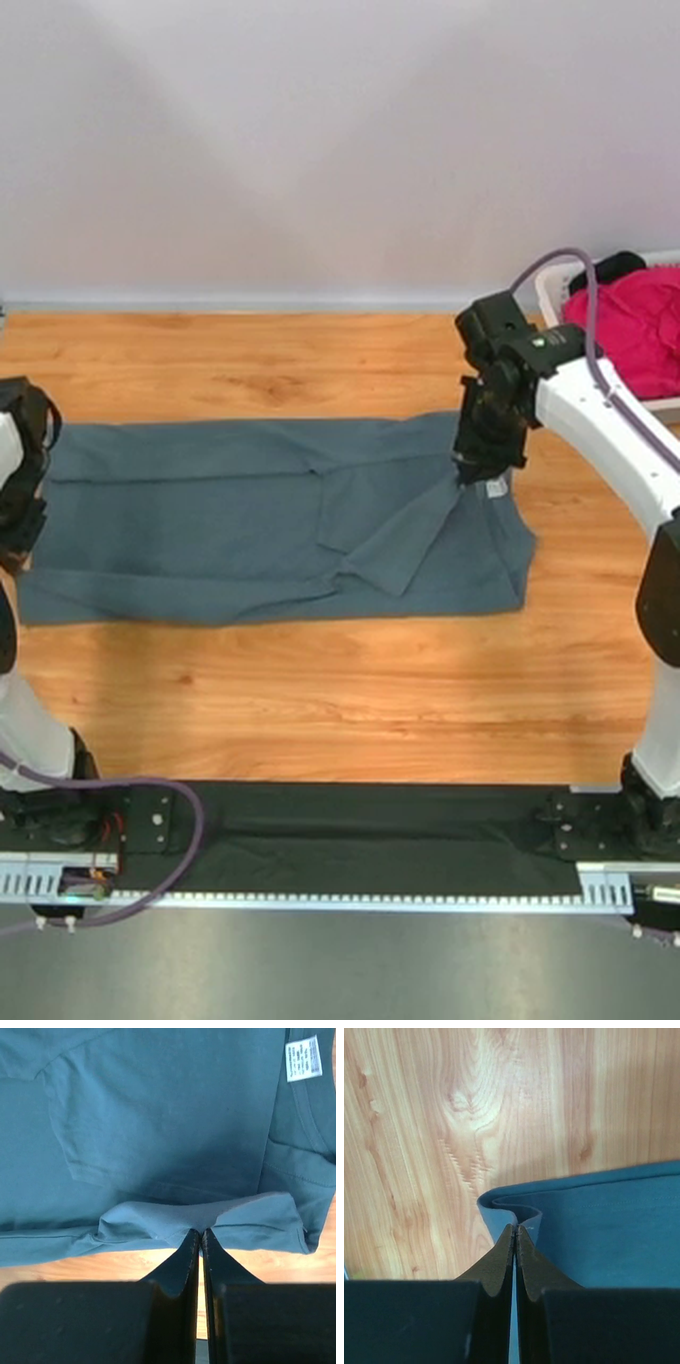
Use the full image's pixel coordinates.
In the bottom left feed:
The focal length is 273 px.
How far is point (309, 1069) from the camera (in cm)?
20.4
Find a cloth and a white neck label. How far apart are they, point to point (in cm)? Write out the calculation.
Cloth: at (165, 1119), depth ~ 25.0 cm
White neck label: at (304, 1058), depth ~ 20.1 cm
Difference in the image plane ~ 11.5 cm
Depth difference = 25.0 - 20.1 = 4.9 cm
Distance = sqrt(difference in the image plane**2 + depth difference**2) = sqrt(11.5**2 + 4.9**2) = 12.5 cm
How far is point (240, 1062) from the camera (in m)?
0.214
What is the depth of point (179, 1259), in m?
0.095
